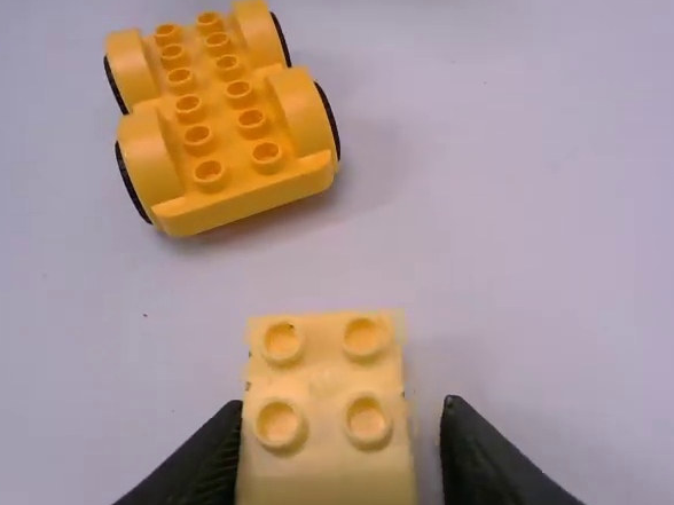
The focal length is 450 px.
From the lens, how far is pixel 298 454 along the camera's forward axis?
8.2 cm

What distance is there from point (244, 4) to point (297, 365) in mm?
130

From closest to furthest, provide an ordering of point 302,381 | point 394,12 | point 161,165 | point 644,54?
point 302,381 < point 161,165 < point 644,54 < point 394,12

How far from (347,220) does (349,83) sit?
0.070 metres

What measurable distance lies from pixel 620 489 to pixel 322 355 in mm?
67

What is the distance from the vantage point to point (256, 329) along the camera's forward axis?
9.5cm

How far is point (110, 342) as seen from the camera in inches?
4.73

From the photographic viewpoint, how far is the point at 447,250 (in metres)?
0.128

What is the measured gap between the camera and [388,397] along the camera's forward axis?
0.286ft

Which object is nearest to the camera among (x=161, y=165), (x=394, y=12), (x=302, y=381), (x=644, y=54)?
(x=302, y=381)

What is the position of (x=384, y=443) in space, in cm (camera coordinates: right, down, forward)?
(0.9, 3.5, 8.2)

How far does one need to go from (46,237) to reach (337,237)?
0.308 ft

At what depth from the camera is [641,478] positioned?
0.091 metres

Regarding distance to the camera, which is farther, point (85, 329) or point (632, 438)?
point (85, 329)

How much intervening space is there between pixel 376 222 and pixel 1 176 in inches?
5.42

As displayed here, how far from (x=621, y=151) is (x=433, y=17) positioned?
4.11 inches

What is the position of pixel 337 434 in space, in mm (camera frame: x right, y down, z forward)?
(0, 34, 83)

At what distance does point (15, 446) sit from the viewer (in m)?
0.106

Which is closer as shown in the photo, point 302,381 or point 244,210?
point 302,381

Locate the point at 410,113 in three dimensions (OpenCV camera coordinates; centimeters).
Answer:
(2.7, -5.0, 16.4)

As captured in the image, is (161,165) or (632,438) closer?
(632,438)

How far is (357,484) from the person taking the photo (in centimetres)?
7.9

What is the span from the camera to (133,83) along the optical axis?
14.4cm
